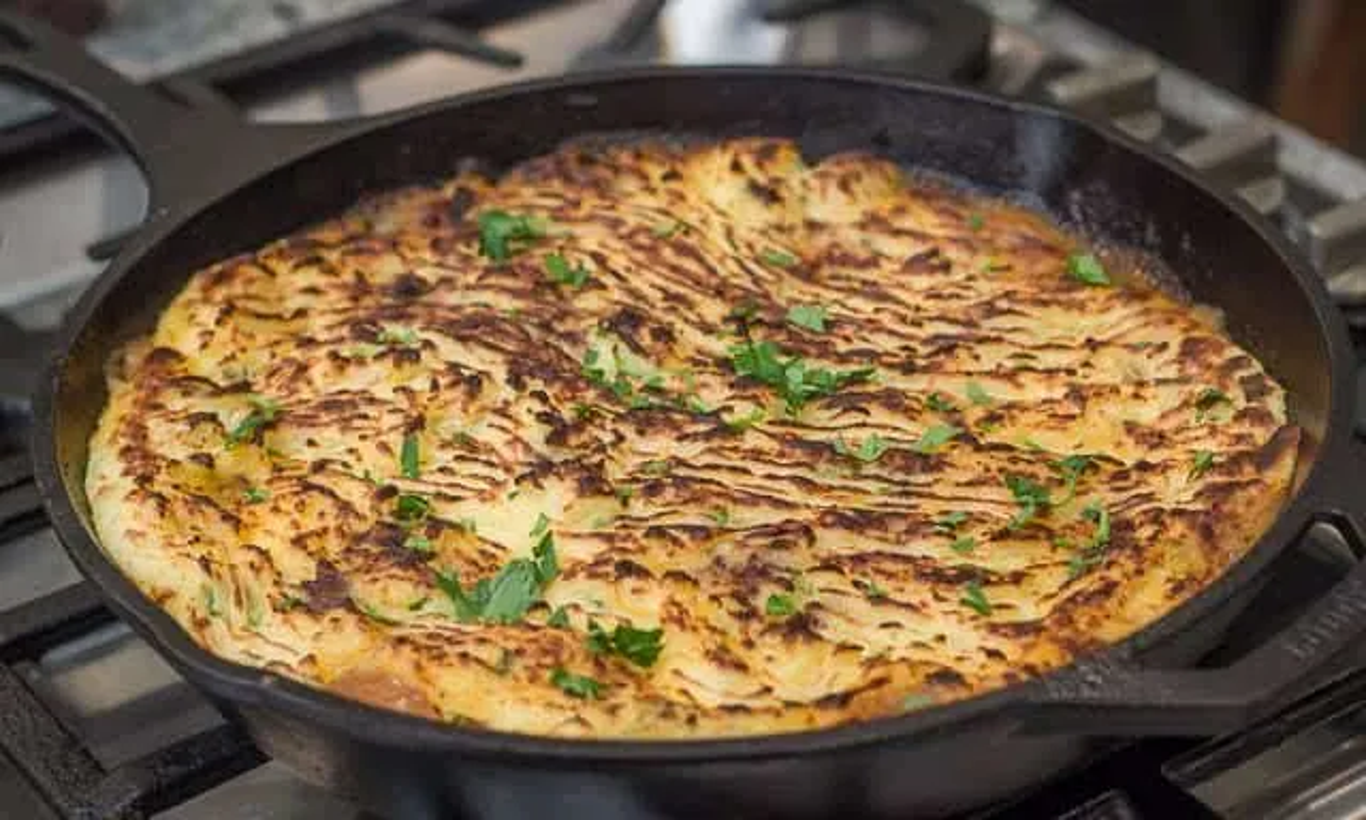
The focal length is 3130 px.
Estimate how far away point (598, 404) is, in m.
0.82
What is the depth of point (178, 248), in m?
0.87
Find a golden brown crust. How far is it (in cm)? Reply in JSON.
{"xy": [677, 447], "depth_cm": 80.5}
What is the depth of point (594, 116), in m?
0.93
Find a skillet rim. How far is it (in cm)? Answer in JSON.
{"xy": [652, 750], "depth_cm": 66.1}
